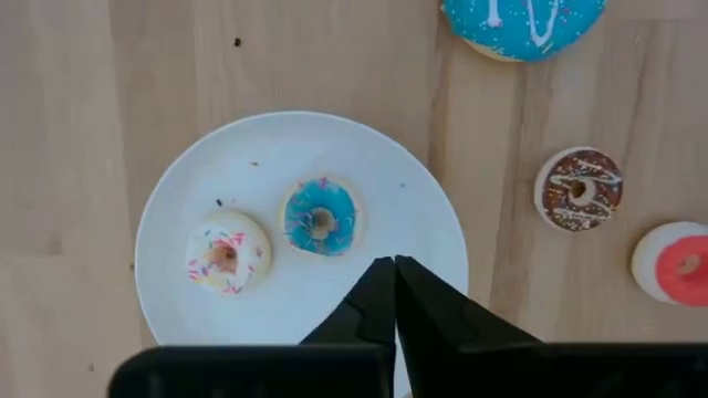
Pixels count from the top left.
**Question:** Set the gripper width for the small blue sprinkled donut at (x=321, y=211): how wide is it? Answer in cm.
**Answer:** roughly 5 centimeters

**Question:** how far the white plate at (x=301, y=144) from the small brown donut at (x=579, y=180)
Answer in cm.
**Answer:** roughly 16 centimeters

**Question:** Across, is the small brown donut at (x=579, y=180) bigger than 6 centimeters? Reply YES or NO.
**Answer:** NO

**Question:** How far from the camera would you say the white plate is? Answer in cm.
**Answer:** roughly 21 centimeters

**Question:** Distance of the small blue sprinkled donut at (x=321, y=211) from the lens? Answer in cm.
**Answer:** roughly 21 centimeters

